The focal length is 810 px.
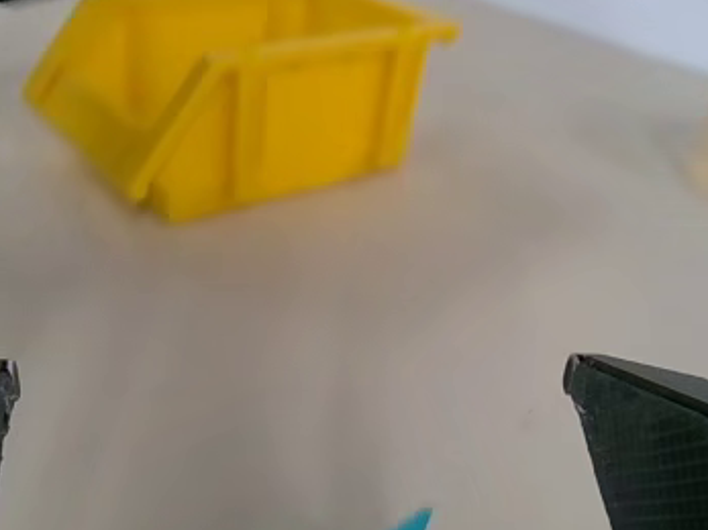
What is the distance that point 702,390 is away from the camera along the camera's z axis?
84 mm

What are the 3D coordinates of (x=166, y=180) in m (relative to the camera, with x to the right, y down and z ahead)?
(-0.084, -0.038, 0.355)

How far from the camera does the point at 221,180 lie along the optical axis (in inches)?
14.88

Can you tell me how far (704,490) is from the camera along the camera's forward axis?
0.076 meters

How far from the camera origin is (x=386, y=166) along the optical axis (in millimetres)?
449

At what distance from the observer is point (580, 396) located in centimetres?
10.4

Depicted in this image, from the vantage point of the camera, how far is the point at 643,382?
3.52 inches

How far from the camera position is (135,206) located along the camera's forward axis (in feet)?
1.313

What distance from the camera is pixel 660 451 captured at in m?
0.084

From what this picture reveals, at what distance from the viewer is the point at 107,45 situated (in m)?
0.429
